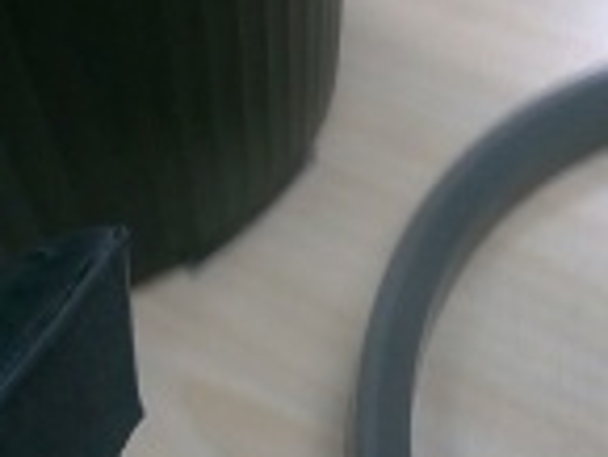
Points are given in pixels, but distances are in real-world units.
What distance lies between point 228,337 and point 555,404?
0.260 ft

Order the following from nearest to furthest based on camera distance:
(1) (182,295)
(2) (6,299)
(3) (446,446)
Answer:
1. (2) (6,299)
2. (3) (446,446)
3. (1) (182,295)

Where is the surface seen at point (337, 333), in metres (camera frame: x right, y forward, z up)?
(0.009, 0.224, -0.026)

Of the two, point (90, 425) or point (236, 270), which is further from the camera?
point (236, 270)

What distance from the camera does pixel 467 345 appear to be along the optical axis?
220 mm

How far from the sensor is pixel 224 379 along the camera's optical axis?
0.713 feet

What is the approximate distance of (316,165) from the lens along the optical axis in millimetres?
258

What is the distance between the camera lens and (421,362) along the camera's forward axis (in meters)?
0.216

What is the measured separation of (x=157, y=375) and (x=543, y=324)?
3.71 inches

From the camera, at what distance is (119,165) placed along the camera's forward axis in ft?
0.655

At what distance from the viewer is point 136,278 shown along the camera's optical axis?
0.760ft

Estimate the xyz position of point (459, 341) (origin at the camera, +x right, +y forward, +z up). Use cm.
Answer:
(3.8, 22.1, -2.8)

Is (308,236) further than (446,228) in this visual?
Yes

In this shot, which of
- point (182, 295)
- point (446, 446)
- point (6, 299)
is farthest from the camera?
point (182, 295)

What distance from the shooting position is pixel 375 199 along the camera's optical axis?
25.0 centimetres

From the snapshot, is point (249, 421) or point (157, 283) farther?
point (157, 283)

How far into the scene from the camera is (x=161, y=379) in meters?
0.218

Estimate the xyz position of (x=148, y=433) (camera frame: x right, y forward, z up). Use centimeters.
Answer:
(-3.5, 21.0, -4.7)

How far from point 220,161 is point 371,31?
0.098 m

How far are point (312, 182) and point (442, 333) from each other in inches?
2.32

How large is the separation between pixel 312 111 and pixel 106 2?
0.090 metres

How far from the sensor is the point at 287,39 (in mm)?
215
